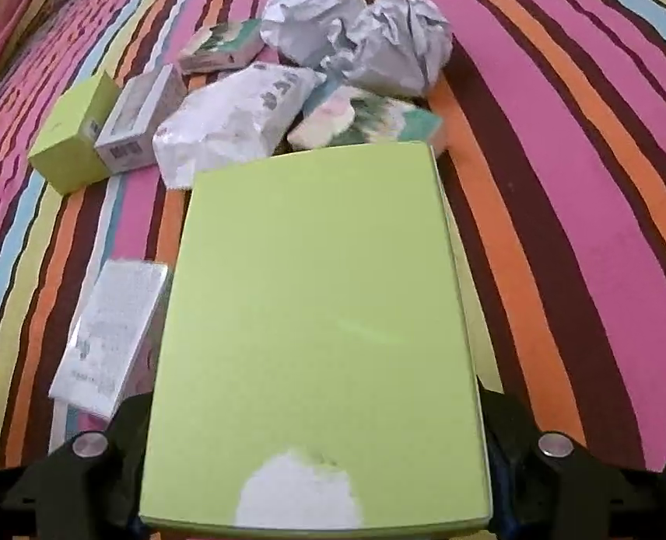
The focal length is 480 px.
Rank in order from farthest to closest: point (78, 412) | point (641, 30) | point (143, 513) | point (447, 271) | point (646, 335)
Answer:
point (641, 30), point (78, 412), point (646, 335), point (447, 271), point (143, 513)

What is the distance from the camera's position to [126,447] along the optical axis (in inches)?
3.04

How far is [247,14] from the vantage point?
0.419 m

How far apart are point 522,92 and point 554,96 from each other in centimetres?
2.0

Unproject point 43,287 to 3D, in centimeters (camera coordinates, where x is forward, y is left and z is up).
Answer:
(28.3, 19.7, -1.6)

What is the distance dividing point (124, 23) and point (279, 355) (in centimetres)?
61.9

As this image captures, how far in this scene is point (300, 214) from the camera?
0.097 meters

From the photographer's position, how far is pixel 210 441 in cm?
7.4

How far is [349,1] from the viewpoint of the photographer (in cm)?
28.2

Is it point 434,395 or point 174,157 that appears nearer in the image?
point 434,395

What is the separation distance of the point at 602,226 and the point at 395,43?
14.4 centimetres

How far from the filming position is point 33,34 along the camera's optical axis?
730mm

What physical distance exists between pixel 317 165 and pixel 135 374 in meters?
0.138

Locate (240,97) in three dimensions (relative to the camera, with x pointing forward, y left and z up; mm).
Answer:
(263, 54, 101)

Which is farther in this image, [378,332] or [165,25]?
[165,25]

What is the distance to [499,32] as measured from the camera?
29.1 cm

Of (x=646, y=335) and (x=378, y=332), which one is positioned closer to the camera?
(x=378, y=332)

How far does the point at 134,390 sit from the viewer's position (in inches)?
7.48

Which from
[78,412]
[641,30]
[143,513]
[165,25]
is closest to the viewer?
[143,513]

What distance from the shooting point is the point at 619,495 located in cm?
6.1

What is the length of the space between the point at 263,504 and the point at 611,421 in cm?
14.2

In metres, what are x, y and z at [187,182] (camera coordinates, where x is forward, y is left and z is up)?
(0.251, 0.080, 0.048)

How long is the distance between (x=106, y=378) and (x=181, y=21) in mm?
432
